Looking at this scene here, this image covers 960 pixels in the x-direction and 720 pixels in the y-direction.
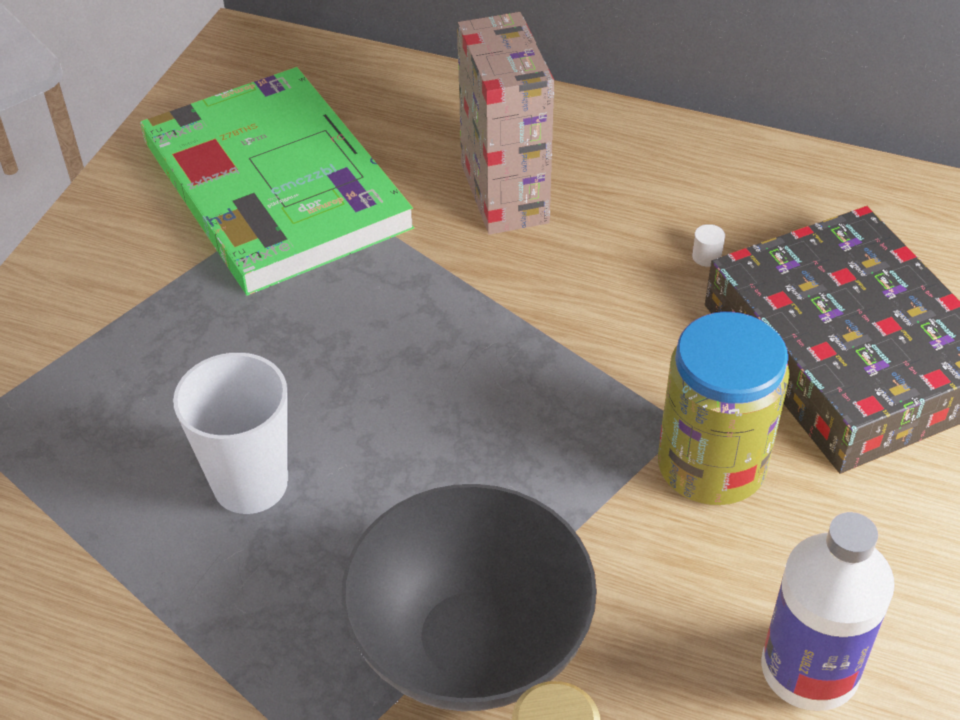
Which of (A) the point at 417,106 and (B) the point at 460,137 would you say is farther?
(A) the point at 417,106

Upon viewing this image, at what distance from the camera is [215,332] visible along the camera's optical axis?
123.5 cm

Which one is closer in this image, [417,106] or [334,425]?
[334,425]

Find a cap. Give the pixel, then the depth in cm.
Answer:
[708, 244], 126.1 cm

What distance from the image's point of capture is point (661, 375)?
1195 mm

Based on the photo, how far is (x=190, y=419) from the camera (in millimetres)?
1067

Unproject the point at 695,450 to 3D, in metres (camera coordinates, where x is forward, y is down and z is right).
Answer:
(1.057, 0.068, 0.161)

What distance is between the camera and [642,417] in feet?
3.820

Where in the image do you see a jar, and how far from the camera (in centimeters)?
(722, 407), 101.4 centimeters

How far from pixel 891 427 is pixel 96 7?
2.473 m

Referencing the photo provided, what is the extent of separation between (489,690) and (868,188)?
2.119 feet

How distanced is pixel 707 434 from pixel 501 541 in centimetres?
17.2

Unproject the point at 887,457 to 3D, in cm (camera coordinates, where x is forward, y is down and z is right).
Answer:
(113.4, 7.8, 32.7)

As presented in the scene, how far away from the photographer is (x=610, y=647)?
1022mm

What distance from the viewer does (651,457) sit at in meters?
1.137

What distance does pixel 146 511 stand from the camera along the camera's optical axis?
3.635 ft

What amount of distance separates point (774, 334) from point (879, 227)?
252 millimetres

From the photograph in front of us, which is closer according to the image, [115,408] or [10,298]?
[115,408]

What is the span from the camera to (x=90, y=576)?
3.506 feet
